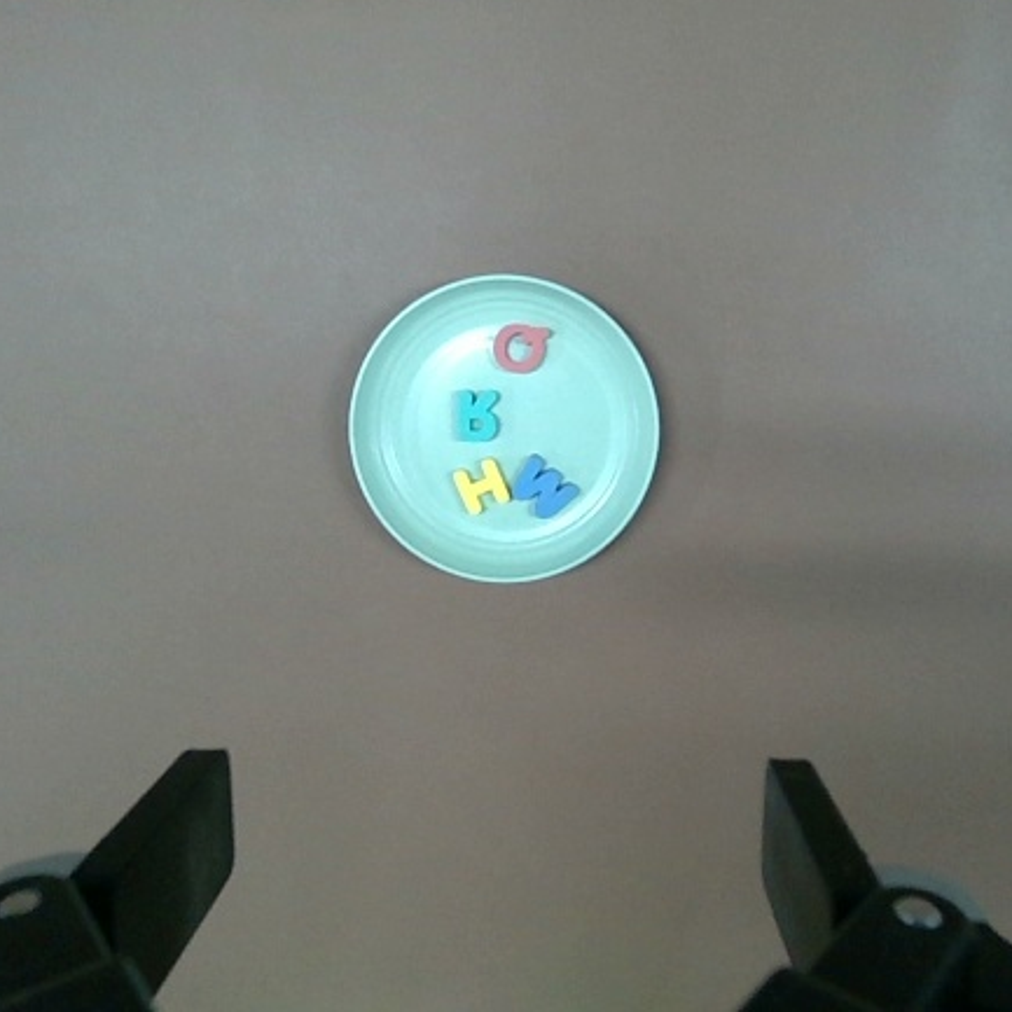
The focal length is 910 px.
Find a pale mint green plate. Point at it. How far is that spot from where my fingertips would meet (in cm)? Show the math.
Where the fingertips would meet: at (499, 803), depth ≈ 16.4 cm
Pale mint green plate: at (583, 414), depth ≈ 60.1 cm
Forward = object depth - fingertip depth = 60.1 - 16.4 = 43.7 cm
Right of the fingertips ≈ 2.8 cm
Down from the fingertips ≈ -9.3 cm
Straight-line distance = √(forward² + right² + down²) = √(43.7² + 2.8² + (-9.3)²) = 44.8 cm
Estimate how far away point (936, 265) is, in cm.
58.9
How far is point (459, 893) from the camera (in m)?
0.659
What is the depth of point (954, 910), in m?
0.106
